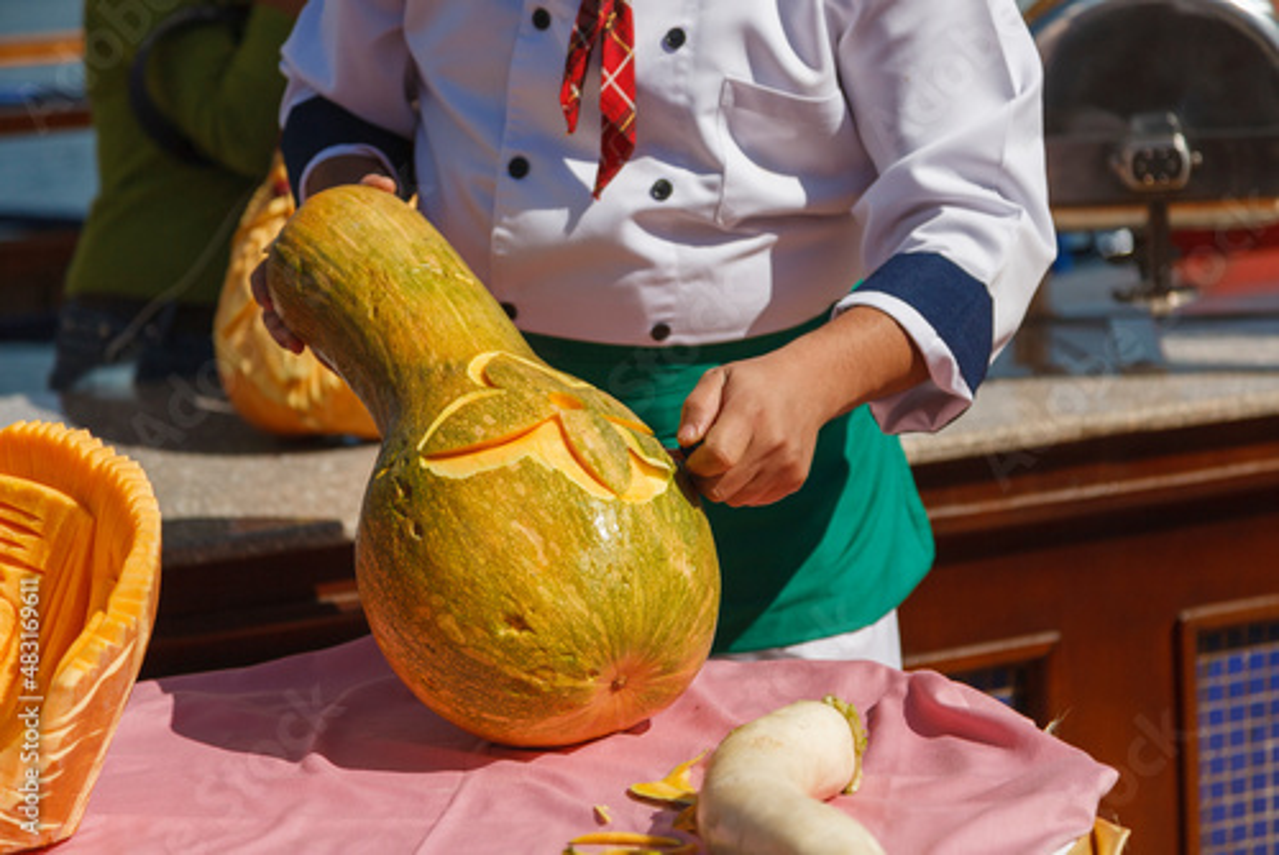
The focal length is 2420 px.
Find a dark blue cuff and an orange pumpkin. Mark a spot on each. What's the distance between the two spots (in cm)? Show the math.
Dark blue cuff: at (945, 305), depth ≈ 176.4 cm
Orange pumpkin: at (494, 495), depth ≈ 167.6 cm
Gap across the image ≈ 35.0 cm
Depth gap = 176.4 - 167.6 = 8.8 cm
Distance = √(gap across the image² + depth gap²) = √(35.0² + 8.8²) = 36.1 cm
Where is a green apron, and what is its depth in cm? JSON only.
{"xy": [799, 533], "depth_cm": 203.1}
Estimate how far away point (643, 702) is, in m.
1.731
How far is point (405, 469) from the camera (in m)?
1.703
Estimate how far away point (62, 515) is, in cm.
174.1
